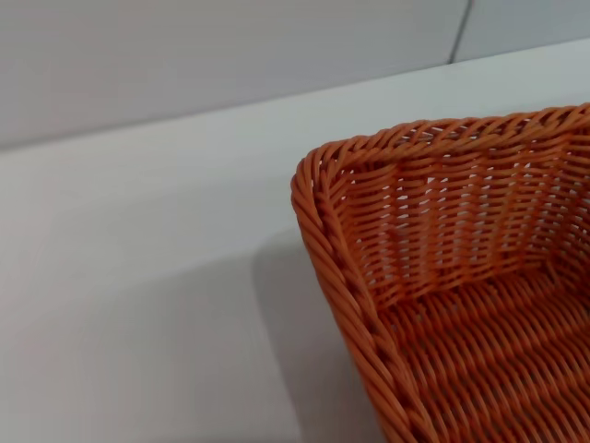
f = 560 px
Question: Estimate the true distance between the point at x=424, y=87 and the point at x=248, y=73. Answer in inches. Roughly is fine. Number only.
Answer: 7

Question: How far is the point at x=248, y=73 from me, looking through this camera? Answer in inches. Roughly is fine. Number only.
Answer: 18

Question: Is the camera more than 7in away from the point at x=124, y=257?
Answer: Yes

Question: Depth reading at the point at x=424, y=87? Answer in inches. Roughly is fine. Number only.
Answer: 20

Question: Compared with the point at x=241, y=153, is the point at x=315, y=413 farther from the camera?
Answer: No

Question: Estimate, in the real 3D scene, the distance from the point at x=315, y=413 to the point at x=124, y=257. Answer in inches. Roughly is fine. Number only.
Answer: 6

